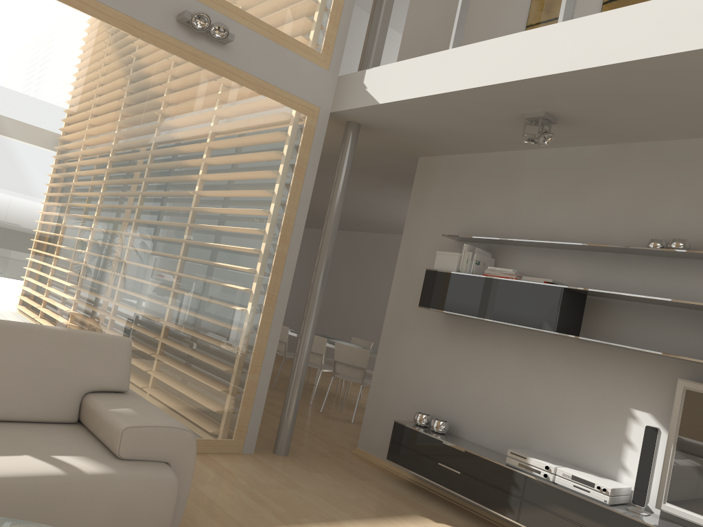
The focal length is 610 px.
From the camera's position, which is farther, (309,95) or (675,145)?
(309,95)

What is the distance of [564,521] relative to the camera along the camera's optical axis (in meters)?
3.55

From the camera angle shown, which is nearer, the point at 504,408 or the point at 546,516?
the point at 546,516

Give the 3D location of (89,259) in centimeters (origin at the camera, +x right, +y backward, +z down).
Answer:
(-161, -373, -3)

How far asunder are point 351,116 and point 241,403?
7.74 feet

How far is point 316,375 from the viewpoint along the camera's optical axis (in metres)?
8.92

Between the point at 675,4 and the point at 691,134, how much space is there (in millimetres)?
1095

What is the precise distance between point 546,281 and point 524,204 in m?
0.81

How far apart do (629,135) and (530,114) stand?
0.66 metres

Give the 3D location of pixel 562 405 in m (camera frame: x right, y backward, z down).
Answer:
(1.39, -4.02, 0.94)

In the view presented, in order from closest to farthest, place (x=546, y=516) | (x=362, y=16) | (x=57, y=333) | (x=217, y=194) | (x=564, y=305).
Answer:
1. (x=57, y=333)
2. (x=546, y=516)
3. (x=564, y=305)
4. (x=217, y=194)
5. (x=362, y=16)

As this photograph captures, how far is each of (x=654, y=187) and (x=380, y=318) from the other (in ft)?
24.2

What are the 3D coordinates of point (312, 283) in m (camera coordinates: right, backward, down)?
(-0.31, -4.82, 0.15)

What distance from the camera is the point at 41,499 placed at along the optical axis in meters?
2.18

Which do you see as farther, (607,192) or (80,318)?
(607,192)

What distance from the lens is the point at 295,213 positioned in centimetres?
467

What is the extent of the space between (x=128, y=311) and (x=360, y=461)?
2335mm

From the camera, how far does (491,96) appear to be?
3.78 meters

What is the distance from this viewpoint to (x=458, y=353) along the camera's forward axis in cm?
474

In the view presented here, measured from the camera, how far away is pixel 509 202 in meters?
4.69

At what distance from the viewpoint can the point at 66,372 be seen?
286 cm

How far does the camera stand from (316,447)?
5.24 metres

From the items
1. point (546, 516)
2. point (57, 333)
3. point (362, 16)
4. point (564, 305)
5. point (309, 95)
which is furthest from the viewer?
point (362, 16)
